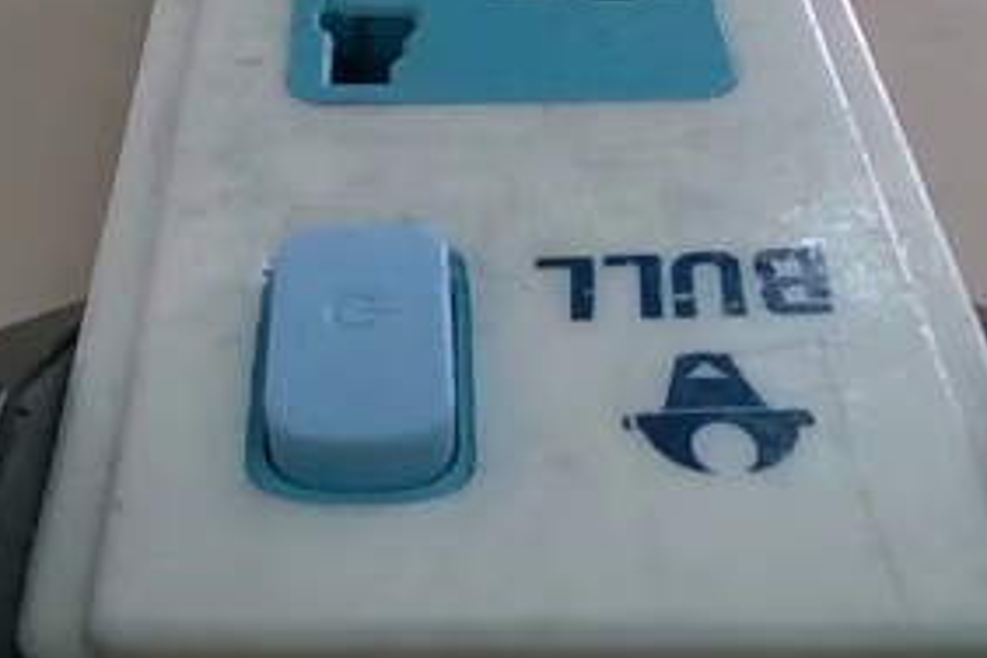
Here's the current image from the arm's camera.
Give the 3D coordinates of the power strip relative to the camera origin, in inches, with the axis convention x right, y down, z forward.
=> 0.4, 0.6, 2.9
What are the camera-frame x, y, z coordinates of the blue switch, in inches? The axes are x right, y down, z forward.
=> 0.0, 0.2, 3.1
